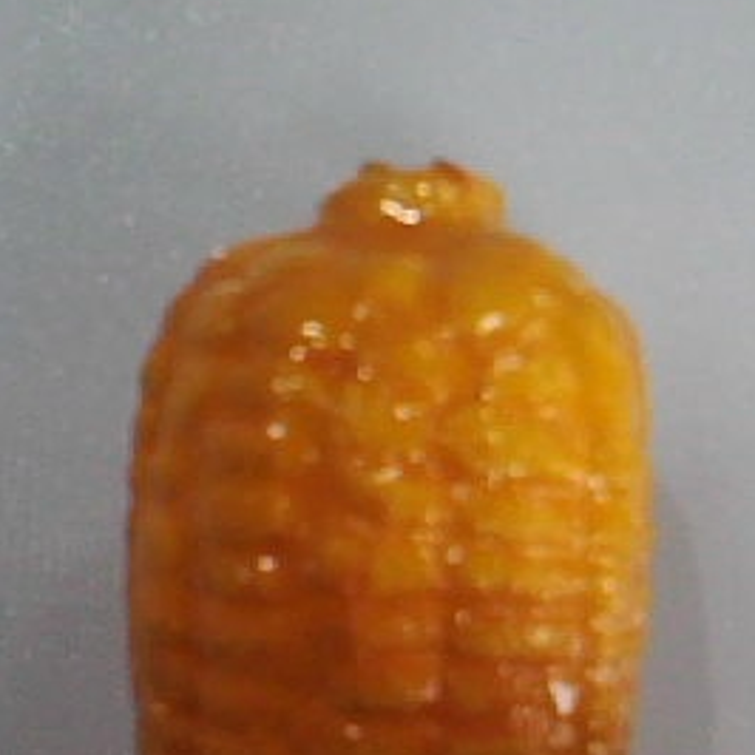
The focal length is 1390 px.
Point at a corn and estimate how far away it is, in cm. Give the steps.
Location: (390, 529)
Edge pixels: (137, 693), (634, 693)
Size in pixels = 634 - 137 = 497 px
Actual size ≈ 3.8 cm
Depth = focal length * actual size / size in pixels = 1390 * 3.8 / 497 = 10.6 cm
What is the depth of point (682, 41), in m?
0.142
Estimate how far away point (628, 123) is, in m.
0.142
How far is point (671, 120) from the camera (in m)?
0.142
